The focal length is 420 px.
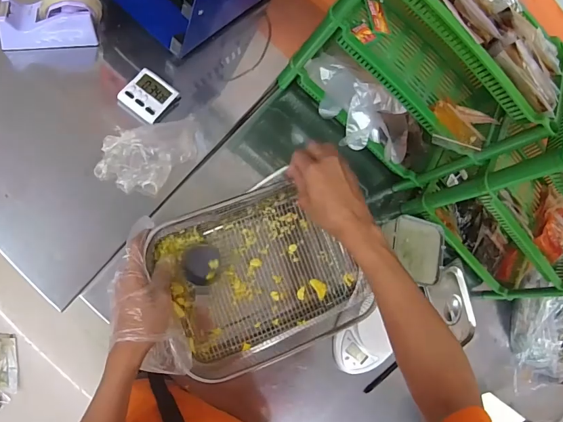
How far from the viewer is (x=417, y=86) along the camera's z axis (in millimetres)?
582

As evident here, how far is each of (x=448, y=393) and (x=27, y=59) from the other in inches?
30.10

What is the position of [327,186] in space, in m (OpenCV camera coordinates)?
(0.054, -0.029, 0.489)

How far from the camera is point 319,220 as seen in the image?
49.5 centimetres

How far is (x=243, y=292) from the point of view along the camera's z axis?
0.569m

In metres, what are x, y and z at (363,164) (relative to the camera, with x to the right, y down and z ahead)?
(0.148, -0.082, 0.735)

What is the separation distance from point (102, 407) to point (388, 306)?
1.086ft

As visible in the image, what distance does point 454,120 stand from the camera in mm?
544

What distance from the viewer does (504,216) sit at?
1.811 feet

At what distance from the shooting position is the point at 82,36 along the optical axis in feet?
1.777

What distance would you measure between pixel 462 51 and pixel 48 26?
1.853ft

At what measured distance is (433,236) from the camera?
26.16 inches

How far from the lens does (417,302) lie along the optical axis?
439mm

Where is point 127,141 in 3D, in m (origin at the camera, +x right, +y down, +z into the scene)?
(-0.207, -0.095, 0.535)

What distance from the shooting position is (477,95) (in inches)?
24.71
